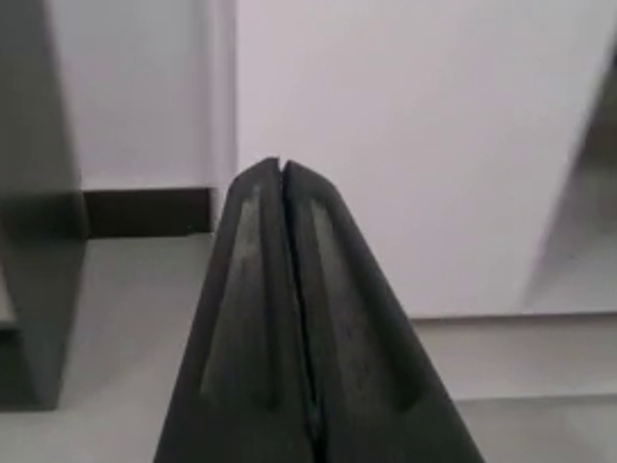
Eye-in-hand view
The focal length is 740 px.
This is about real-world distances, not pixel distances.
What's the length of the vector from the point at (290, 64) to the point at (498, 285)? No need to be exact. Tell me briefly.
Somewhere around 246 millimeters.

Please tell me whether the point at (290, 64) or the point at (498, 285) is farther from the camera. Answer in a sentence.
It's the point at (498, 285).

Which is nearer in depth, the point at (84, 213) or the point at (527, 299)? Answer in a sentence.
The point at (527, 299) is nearer.

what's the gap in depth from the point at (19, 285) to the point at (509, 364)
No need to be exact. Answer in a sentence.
Depth difference is 155 millimeters.

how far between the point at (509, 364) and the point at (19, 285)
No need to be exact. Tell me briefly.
Roughly 437 millimeters in a straight line.

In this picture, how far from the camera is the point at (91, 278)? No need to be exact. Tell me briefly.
Depth: 744 millimeters.

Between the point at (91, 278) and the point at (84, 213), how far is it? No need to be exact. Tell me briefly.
~78 millimeters

